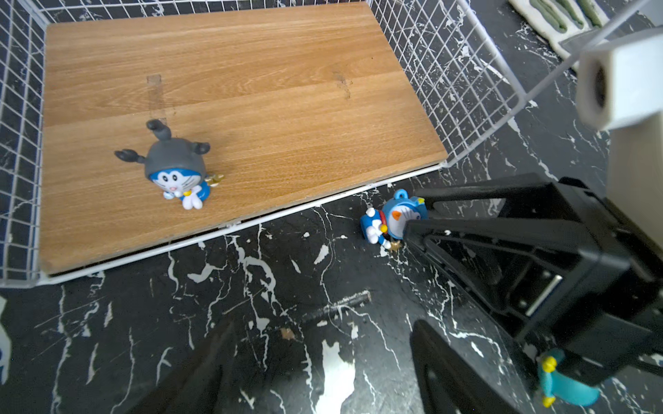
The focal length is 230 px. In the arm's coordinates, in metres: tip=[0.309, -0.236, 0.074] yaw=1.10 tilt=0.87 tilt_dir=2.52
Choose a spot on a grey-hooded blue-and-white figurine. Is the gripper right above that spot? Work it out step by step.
Grey-hooded blue-and-white figurine: pixel (173, 161)
Spot straight below the gripper: (307, 322)
Gap right in the image ≈ -0.077 m
Gap up in the image ≈ 0.075 m
Image right, in the arm's axes = (cos(yaw), sin(yaw)) = (cos(1.10), sin(1.10)) = (0.454, 0.891)
Image up, in the arm's axes = (-sin(yaw), cos(yaw)) = (-0.891, 0.454)
Move = gap right * image right + gap up * image up = -0.077 * (0.454, 0.891) + 0.075 * (-0.891, 0.454) = (-0.102, -0.035) m
Target = tip + move = (0.309, -0.236) + (-0.102, -0.035) = (0.207, -0.271) m
Distance to move = sqrt((-0.102)^2 + (-0.035)^2) = 0.108 m
Lined up (within 0.02 m)? 0.108 >= 0.02, so no
